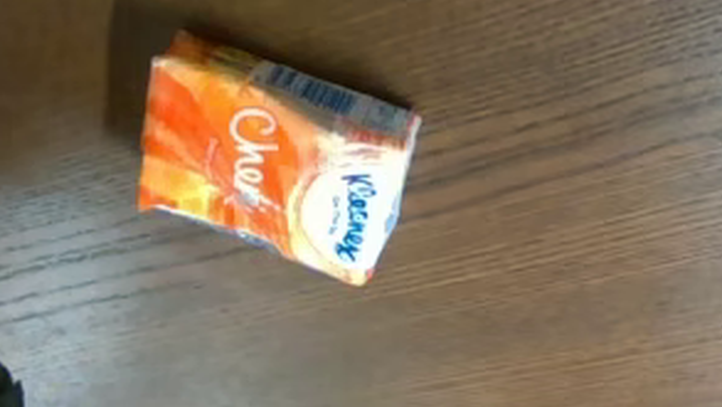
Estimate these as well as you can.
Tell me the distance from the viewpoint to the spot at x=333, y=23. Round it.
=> about 22 cm
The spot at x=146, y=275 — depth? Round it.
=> about 29 cm
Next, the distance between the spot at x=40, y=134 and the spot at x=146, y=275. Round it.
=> about 6 cm
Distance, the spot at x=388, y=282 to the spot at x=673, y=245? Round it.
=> about 9 cm
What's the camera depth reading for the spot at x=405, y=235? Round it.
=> about 26 cm
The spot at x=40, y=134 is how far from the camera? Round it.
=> about 27 cm
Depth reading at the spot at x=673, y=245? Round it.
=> about 25 cm
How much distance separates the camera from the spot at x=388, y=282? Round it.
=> about 27 cm
